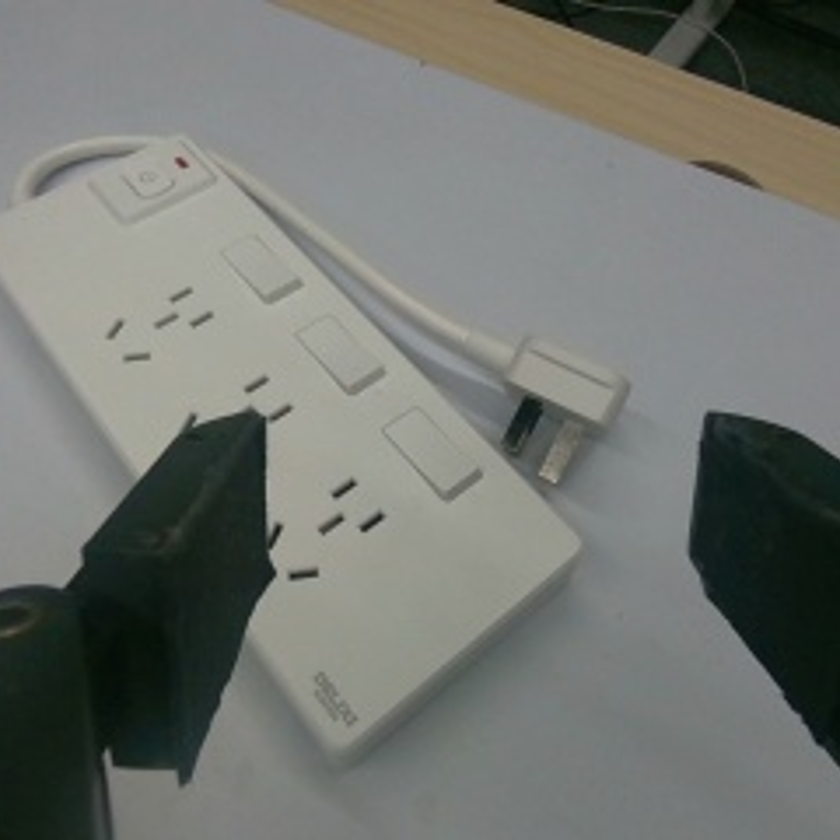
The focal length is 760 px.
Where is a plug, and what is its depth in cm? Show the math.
Location: (565, 386)
Endpoints: (505, 371), (587, 430)
Size in pixels = √((587 - 505)² + (430 - 371)²) = 101 px
Real size ≈ 3.1 cm
Depth = focal length · real size / size in pixels = 760 · 3.1 / 101 = 23.3 cm
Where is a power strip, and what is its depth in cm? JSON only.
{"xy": [194, 323], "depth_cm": 24.1}
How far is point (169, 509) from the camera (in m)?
0.076
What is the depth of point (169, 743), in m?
0.071
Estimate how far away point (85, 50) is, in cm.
35.2
